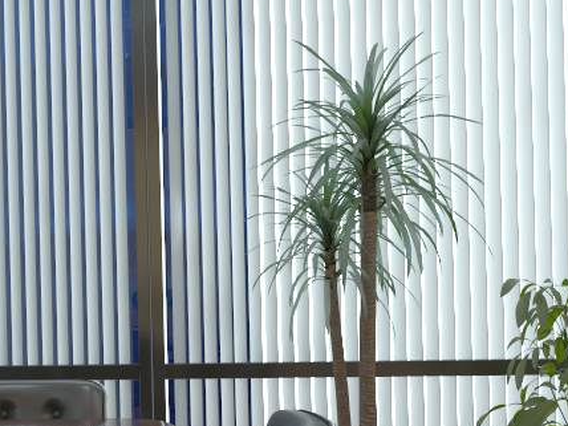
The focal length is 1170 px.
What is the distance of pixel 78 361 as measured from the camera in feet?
19.9

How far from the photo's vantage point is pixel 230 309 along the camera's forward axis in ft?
20.0

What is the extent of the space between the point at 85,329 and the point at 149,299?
1.39 ft

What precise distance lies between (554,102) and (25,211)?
278cm

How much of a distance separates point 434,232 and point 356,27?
113cm

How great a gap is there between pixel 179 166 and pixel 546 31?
197 cm

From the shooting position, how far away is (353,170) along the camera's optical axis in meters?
5.49

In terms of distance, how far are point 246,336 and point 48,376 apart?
1.05 m

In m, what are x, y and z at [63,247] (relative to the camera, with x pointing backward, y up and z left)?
(-6.07, -0.18, 1.16)

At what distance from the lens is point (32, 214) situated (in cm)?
607

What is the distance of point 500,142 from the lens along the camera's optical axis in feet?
20.3

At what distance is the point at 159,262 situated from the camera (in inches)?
236

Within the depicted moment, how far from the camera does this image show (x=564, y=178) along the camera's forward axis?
6141 millimetres

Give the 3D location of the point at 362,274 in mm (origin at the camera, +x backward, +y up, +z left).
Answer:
(-5170, -266, -337)

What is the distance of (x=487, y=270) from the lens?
20.3ft

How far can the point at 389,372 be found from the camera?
6.04m

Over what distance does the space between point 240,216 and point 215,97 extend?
2.10 ft

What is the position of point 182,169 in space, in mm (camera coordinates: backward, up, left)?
(-6152, 231, 536)
